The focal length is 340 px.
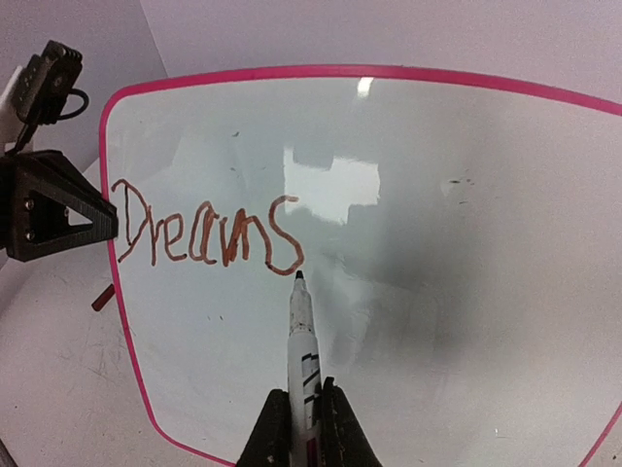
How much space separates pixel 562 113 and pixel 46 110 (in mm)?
302

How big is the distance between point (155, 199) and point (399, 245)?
13.8 cm

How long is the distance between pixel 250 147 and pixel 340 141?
0.044 metres

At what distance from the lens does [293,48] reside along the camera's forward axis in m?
0.559

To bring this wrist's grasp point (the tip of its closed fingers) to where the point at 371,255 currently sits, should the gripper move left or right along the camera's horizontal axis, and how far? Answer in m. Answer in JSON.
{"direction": "right", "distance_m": 0.030}

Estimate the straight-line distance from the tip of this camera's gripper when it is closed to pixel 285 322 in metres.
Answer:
0.088

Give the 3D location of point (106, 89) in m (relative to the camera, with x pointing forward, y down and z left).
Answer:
(0.634, -0.339, 0.457)

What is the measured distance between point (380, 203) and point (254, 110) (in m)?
0.074

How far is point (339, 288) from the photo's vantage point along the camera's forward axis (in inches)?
6.58

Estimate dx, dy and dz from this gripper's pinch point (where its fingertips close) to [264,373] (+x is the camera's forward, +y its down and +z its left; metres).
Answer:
(0.100, 0.033, 0.026)

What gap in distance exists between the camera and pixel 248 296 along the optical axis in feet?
0.597

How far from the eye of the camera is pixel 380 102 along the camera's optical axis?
0.448ft

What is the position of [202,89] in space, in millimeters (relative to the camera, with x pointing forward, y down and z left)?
(156, -75, 52)

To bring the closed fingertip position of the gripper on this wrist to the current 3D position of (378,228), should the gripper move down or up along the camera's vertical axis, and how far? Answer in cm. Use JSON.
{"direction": "up", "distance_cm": 5.5}

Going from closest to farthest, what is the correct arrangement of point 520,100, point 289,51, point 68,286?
point 520,100
point 68,286
point 289,51

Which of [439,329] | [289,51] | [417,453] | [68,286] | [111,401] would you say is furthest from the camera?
[289,51]

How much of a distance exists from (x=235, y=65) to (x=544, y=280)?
0.704m

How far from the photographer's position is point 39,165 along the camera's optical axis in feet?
0.560

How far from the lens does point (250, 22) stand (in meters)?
0.548

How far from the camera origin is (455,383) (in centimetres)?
16.3

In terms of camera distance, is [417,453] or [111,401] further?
[111,401]

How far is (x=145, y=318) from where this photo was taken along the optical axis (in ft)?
0.689

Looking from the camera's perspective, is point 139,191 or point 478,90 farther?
point 139,191

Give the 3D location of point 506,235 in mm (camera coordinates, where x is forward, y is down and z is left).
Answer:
(138, 0, -96)

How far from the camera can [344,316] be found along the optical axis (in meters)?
0.171

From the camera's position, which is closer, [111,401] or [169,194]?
[169,194]

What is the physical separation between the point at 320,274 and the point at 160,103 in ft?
0.418
